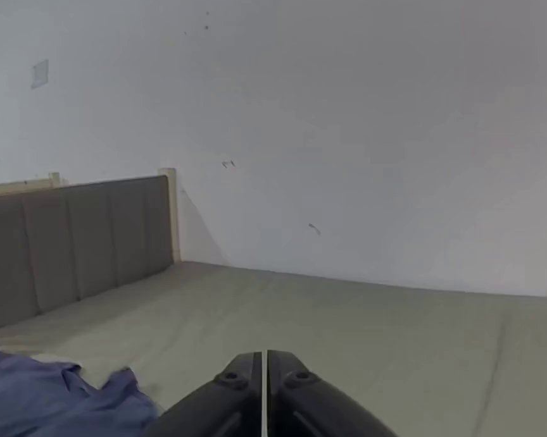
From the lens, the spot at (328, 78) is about 110 centimetres away.
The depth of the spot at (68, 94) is 166 centimetres.
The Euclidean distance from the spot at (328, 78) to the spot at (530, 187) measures 71 centimetres.
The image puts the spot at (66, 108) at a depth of 168 centimetres.
